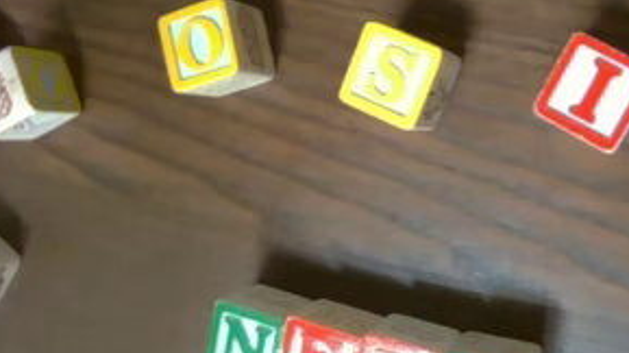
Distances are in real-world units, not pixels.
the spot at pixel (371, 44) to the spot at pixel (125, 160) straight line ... 14 centimeters
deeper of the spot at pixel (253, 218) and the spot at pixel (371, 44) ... the spot at pixel (253, 218)
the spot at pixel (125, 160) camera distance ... 33 centimeters
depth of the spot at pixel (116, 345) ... 33 centimeters
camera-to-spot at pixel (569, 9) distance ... 24 centimeters
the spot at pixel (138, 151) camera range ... 32 centimeters
